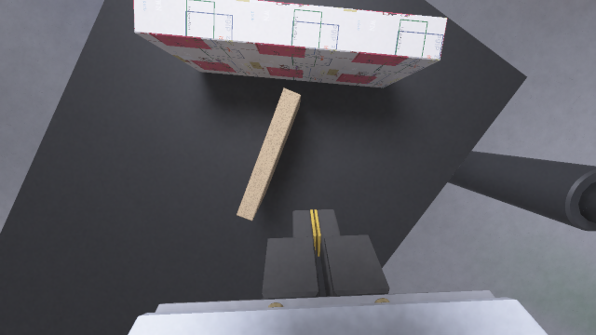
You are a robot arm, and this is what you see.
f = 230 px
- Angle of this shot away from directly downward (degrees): 10 degrees
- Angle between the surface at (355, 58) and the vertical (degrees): 0 degrees
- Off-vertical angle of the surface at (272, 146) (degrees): 90 degrees
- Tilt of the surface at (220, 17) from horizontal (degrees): 0 degrees
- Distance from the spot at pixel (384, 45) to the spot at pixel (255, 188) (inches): 6.4 inches
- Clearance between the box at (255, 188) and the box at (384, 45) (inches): 1.1 inches
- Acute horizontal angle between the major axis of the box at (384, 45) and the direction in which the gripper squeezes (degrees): 6 degrees
